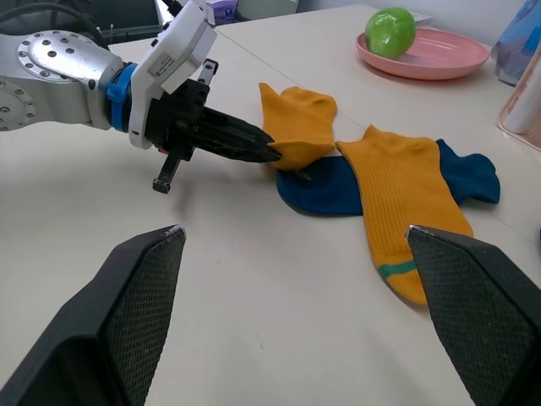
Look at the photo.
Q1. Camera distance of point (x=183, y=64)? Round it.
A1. 21 cm

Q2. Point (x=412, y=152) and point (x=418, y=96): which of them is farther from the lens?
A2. point (x=418, y=96)

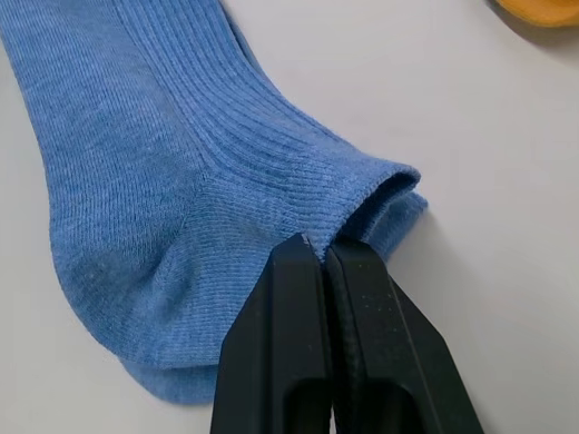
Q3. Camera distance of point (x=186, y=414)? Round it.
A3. 12 cm

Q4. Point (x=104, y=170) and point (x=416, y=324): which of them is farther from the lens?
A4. point (x=104, y=170)

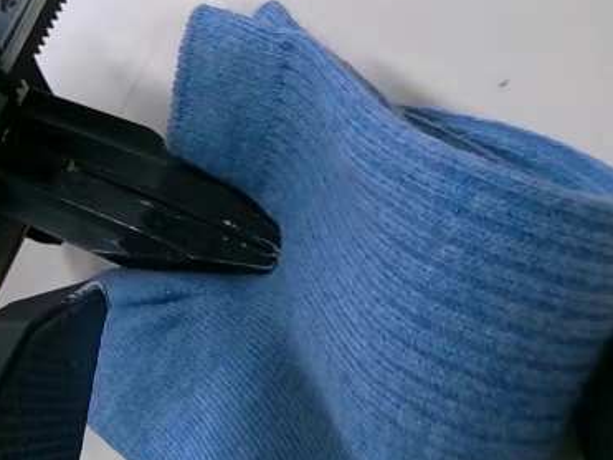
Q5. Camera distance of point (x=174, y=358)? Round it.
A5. 13 cm

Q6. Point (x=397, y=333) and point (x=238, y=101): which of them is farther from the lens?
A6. point (x=238, y=101)

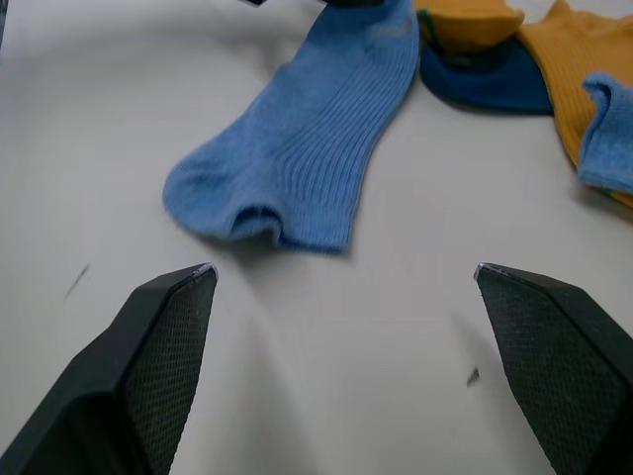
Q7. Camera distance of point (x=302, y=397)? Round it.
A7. 12 cm

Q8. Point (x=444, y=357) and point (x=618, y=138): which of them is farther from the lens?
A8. point (x=618, y=138)

